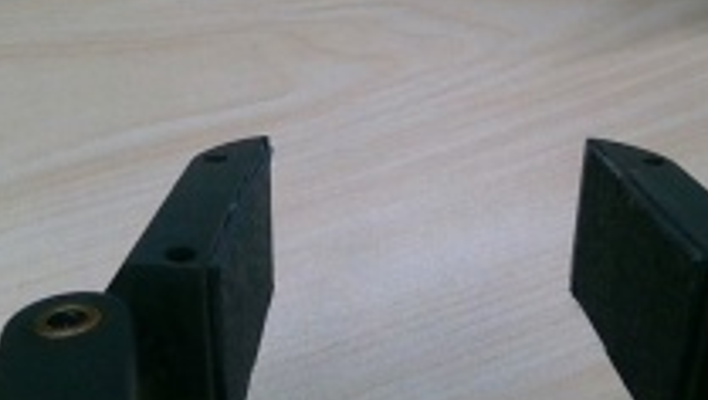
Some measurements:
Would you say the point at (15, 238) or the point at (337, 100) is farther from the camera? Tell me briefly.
I think the point at (337, 100).
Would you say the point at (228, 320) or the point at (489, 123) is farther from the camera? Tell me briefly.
I think the point at (489, 123).
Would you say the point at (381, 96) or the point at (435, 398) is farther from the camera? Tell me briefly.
I think the point at (381, 96).
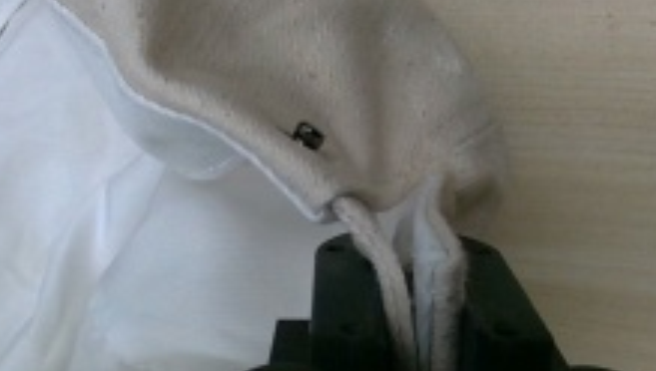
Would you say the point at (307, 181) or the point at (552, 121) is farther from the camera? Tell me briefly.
I think the point at (552, 121).
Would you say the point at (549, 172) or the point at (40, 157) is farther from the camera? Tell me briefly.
I think the point at (40, 157).
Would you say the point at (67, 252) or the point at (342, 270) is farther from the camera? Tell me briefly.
I think the point at (67, 252).
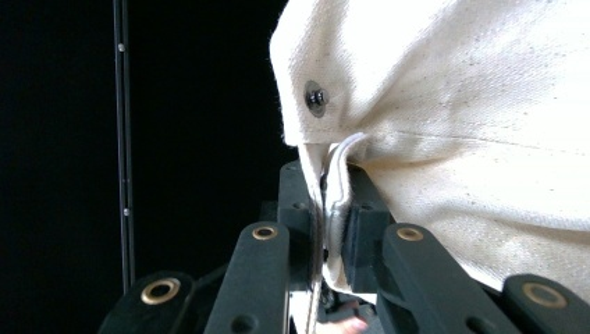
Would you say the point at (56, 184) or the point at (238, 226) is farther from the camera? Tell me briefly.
I think the point at (238, 226).
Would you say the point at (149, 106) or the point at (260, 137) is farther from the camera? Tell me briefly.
I think the point at (260, 137).
